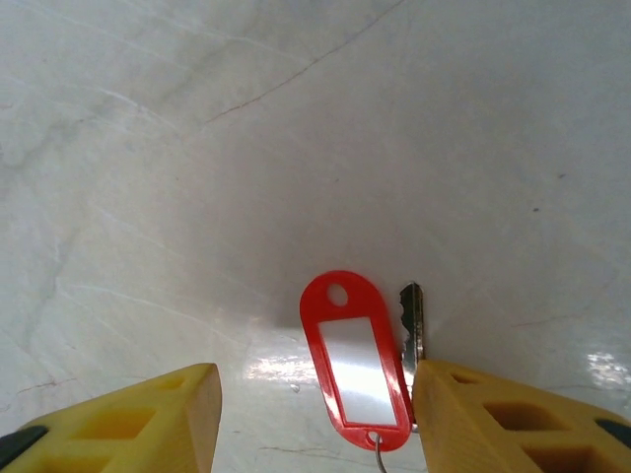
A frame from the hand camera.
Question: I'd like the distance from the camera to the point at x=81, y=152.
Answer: 0.112 m.

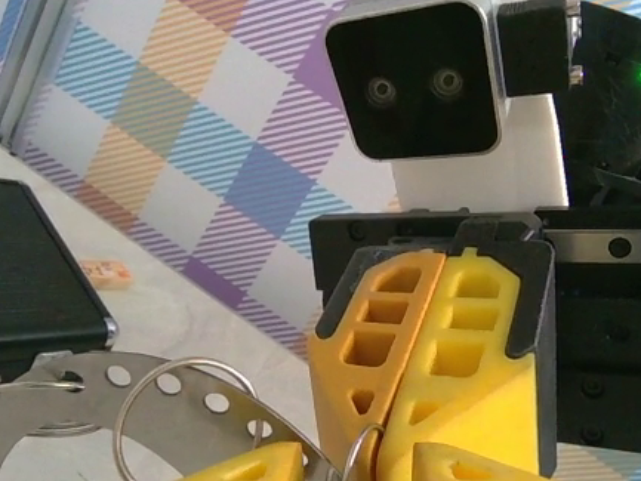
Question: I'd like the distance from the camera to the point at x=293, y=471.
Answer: 0.082 m.

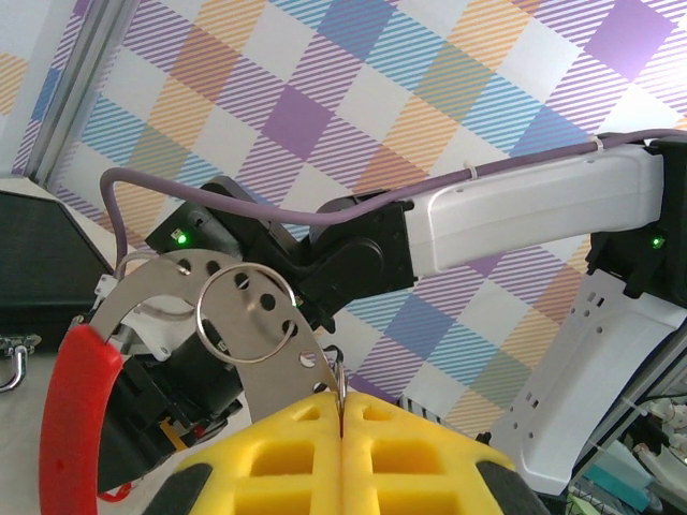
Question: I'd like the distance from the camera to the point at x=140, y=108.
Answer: 0.698 m.

